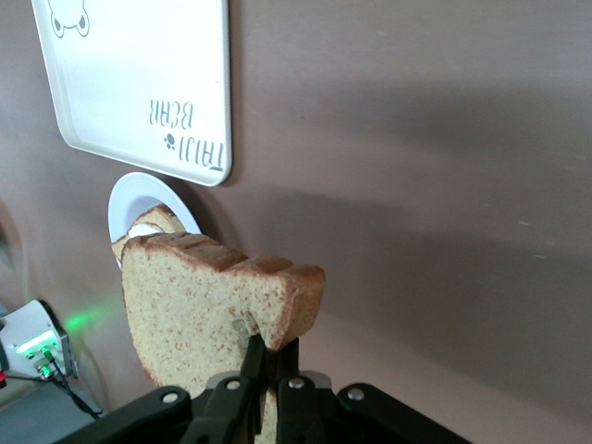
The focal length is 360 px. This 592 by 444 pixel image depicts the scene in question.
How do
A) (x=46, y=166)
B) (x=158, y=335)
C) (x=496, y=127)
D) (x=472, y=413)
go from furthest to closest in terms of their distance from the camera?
(x=46, y=166) > (x=472, y=413) > (x=496, y=127) > (x=158, y=335)

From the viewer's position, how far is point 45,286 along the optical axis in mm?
907

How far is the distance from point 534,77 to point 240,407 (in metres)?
0.235

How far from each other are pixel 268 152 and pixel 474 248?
0.197 metres

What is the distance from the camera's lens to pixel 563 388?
0.249 meters

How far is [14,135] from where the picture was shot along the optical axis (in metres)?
0.724

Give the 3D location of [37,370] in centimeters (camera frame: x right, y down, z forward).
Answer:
(-64.7, 36.5, 88.0)

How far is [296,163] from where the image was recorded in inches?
12.92

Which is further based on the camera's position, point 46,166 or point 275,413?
point 46,166

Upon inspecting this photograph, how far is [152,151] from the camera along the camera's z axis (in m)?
0.450

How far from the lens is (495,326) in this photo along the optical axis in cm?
26.4

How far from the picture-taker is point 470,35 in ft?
0.727

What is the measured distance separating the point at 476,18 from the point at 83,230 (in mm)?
681

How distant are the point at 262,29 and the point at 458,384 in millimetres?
345

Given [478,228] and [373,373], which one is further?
[373,373]

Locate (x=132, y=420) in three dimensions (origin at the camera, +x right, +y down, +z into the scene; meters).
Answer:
(-0.045, 0.054, 0.097)

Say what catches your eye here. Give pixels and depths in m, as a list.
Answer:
- slice (208, 315): 0.171 m

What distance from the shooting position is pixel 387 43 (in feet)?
0.826
